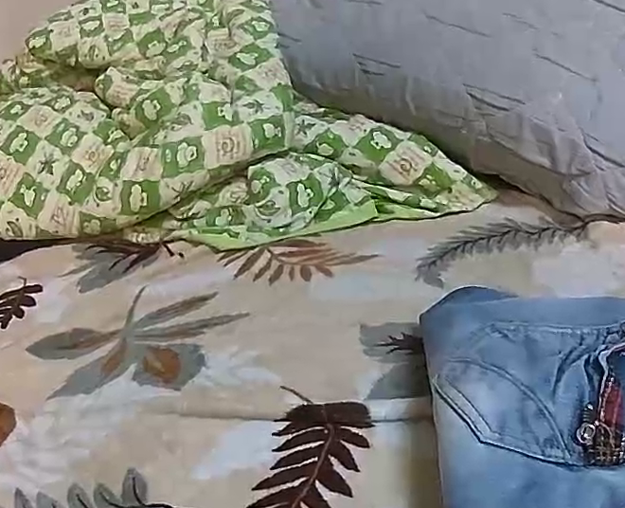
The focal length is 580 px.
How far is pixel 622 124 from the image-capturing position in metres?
0.547

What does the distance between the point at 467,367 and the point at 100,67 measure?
607mm

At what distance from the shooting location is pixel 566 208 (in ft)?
1.909

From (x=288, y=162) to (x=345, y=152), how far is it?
0.219 ft

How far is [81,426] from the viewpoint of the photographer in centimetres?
36.4

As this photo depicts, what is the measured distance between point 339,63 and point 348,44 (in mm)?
26

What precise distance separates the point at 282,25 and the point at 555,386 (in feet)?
1.890

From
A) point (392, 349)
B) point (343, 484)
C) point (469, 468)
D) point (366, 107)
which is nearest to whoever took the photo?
point (469, 468)

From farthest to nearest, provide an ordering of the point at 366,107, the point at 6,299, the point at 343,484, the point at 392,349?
the point at 366,107, the point at 6,299, the point at 392,349, the point at 343,484

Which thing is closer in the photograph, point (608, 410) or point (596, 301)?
point (608, 410)

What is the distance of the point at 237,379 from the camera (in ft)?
1.321

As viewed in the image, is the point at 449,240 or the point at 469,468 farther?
the point at 449,240

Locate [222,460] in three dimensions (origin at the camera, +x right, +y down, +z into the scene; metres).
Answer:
(-0.058, 0.123, 0.335)

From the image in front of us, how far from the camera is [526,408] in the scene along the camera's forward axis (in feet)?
0.912

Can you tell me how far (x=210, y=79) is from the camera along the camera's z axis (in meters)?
0.666

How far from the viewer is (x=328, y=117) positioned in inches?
27.16

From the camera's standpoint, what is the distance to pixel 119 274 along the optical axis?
54.4 cm

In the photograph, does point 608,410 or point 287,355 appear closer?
point 608,410

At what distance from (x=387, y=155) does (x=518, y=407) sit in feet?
1.323

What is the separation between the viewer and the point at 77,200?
1.911 ft

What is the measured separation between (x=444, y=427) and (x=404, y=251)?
0.289m

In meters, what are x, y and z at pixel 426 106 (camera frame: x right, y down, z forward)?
(0.120, -0.164, 0.616)

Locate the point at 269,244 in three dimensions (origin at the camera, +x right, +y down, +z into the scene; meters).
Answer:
(-0.042, -0.009, 0.561)
